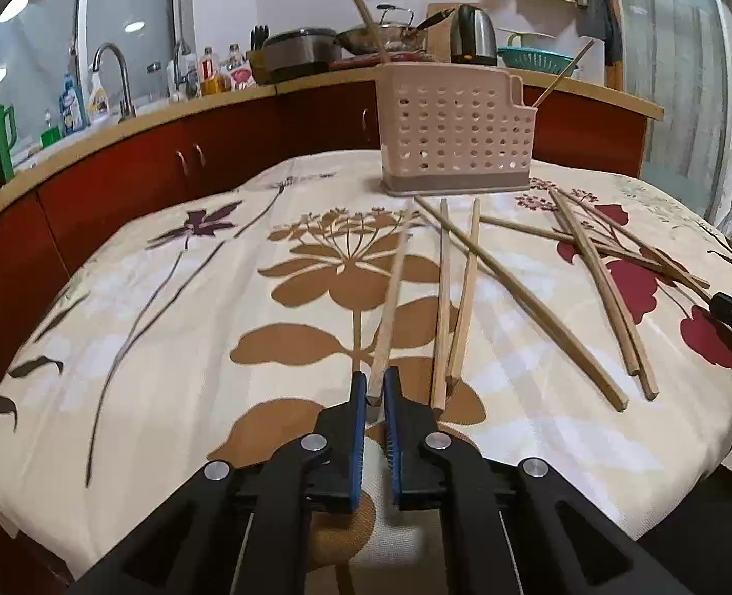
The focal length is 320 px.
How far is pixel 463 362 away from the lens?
0.482ft

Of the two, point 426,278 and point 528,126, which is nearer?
point 426,278

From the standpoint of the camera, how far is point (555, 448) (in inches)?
4.04

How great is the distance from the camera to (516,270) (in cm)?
20.5

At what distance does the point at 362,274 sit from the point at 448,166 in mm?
182

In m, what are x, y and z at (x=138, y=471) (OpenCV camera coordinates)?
(-0.109, 0.081, 0.102)

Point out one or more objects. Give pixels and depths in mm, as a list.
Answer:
- perforated holder [453,132]: 287 mm
- chopstick [391,306]: 179 mm

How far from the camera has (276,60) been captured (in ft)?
2.900

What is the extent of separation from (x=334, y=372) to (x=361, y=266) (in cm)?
9.3

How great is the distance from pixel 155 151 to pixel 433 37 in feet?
3.615

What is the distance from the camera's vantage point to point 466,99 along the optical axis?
0.866 ft

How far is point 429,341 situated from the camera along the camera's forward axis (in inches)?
6.31

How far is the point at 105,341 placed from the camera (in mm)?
178

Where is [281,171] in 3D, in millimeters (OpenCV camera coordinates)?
(-166, -246, 564)

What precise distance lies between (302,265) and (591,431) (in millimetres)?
210

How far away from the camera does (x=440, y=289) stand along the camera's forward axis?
19.1cm

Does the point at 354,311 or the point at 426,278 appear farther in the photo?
the point at 426,278

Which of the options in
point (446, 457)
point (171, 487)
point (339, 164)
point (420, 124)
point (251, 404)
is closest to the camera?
point (446, 457)
